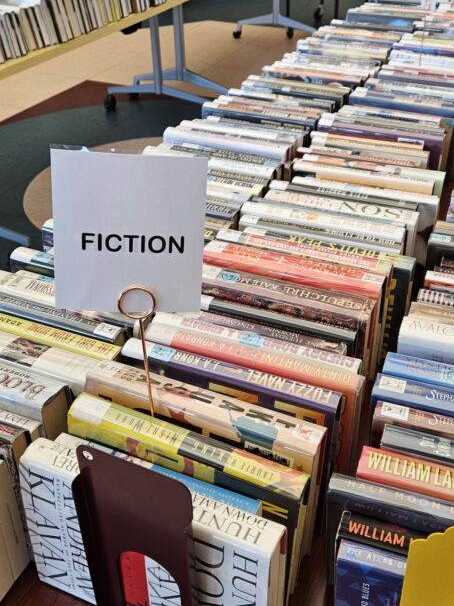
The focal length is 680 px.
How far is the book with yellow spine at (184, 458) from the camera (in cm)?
82.4
